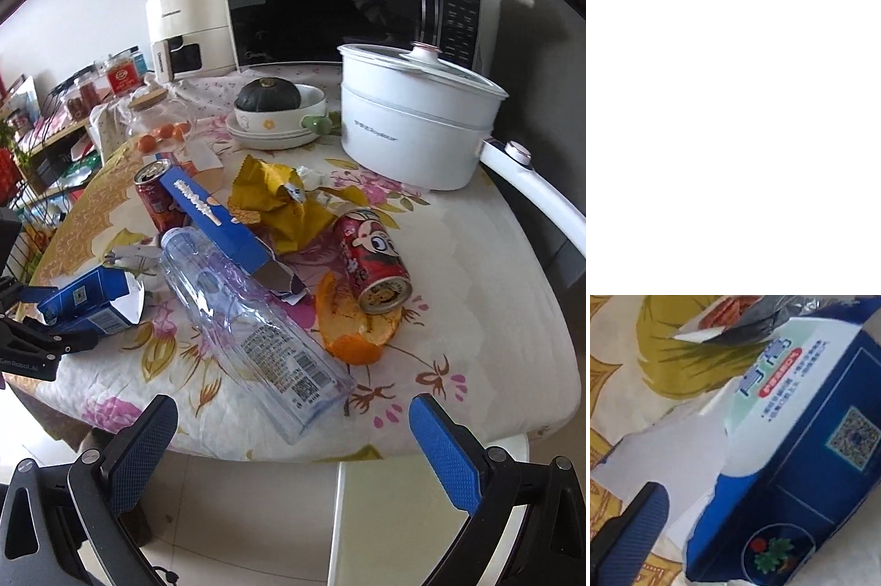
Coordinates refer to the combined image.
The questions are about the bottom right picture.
1. How far into the scene is the torn blue carton seen at 821,446, counting from the camera?
8.4 cm.
2. How far into the scene is the spot at 812,315, counting from the camera?
10.4 cm.
3. How far into the scene is the spot at 846,472, counting from the camera?
8.6 cm.
4. How far into the scene is the spot at 735,348, counting from the camera?
16.2 cm.
